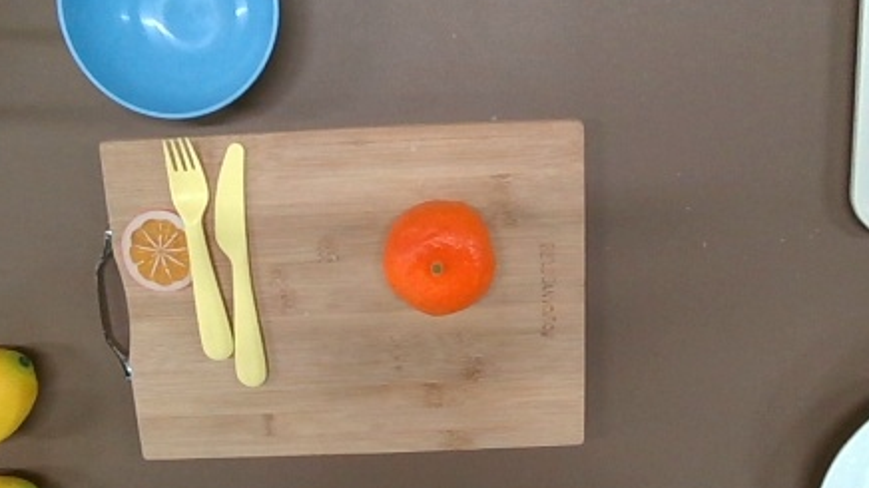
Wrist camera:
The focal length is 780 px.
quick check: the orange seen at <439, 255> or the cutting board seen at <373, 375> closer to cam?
The nearer one is the orange.

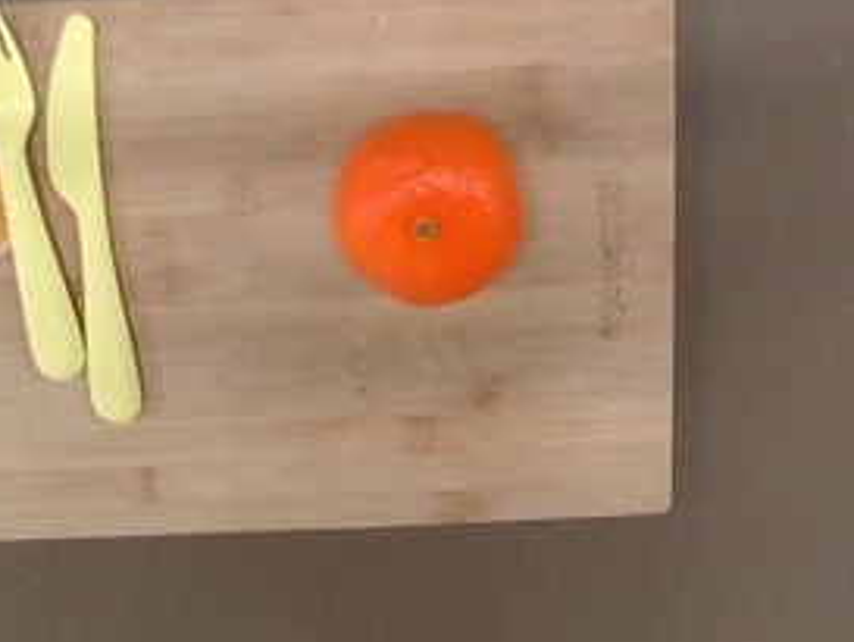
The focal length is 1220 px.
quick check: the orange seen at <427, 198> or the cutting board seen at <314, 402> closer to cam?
The nearer one is the orange.

